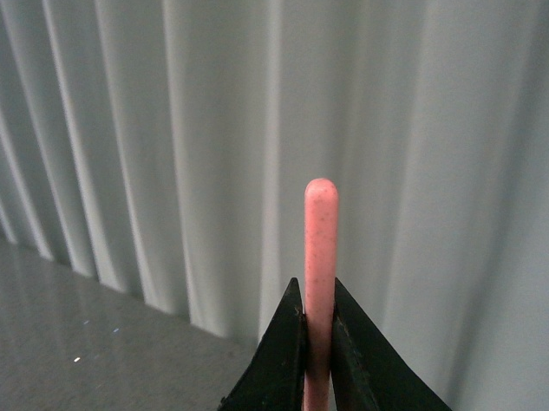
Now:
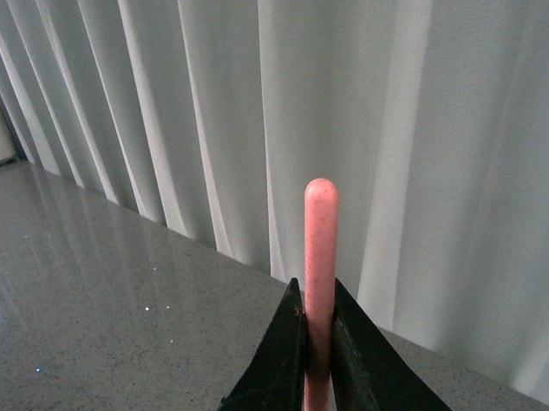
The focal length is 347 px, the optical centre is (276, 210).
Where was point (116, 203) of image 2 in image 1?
[50, 259]
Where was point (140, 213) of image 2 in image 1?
[74, 268]
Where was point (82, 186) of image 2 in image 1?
[14, 242]
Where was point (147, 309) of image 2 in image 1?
[76, 360]
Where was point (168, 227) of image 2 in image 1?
[101, 282]
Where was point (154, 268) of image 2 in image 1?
[86, 321]
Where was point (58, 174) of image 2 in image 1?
out of view
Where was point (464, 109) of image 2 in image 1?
hidden
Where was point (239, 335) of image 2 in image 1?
[160, 376]
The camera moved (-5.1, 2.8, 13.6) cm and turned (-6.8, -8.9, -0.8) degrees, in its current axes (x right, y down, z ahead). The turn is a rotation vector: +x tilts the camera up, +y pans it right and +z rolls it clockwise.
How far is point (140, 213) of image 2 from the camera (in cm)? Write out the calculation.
Same point in image 1: (74, 268)
Lens distortion: small
Corrected for the turn = (74, 268) rotated by (6.8, 8.9, 0.8) degrees = (142, 221)
Parallax in y = 221 - 213 = 8 px, too small to triangulate
Depth by eye ≈ 79.1 cm
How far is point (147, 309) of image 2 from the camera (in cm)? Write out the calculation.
Same point in image 1: (76, 360)
Lens distortion: small
Corrected for the turn = (76, 360) rotated by (6.8, 8.9, 0.8) degrees = (147, 303)
Parallax in y = 303 - 309 = -6 px, too small to triangulate
Depth by eye ≈ 52.4 cm
